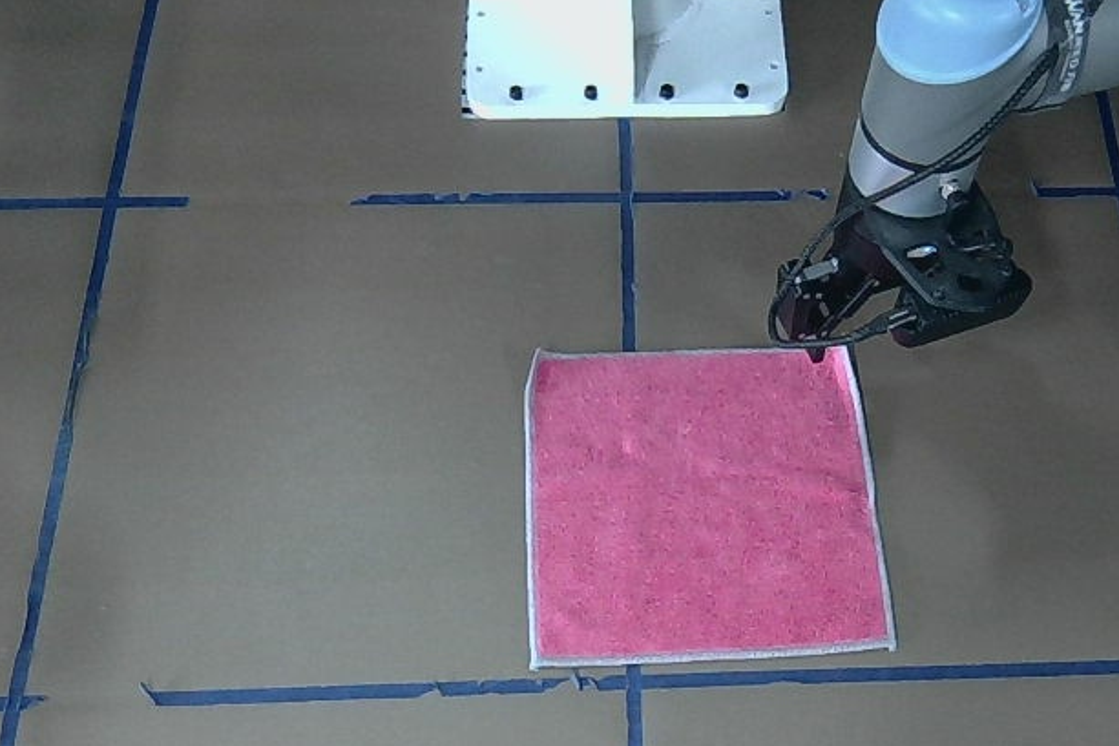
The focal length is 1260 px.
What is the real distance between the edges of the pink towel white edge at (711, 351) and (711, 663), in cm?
23.8
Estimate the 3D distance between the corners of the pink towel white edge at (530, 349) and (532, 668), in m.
0.24
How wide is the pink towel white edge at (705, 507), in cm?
24.9
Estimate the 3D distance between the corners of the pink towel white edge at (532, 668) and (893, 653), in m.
0.24
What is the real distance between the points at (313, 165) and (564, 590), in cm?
42.2
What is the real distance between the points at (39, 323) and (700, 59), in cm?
54.9
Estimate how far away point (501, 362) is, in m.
0.93
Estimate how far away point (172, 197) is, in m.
0.97
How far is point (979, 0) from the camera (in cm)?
61.3
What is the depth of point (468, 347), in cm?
93.4
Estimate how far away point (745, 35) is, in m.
1.05
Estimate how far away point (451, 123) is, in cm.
101.8
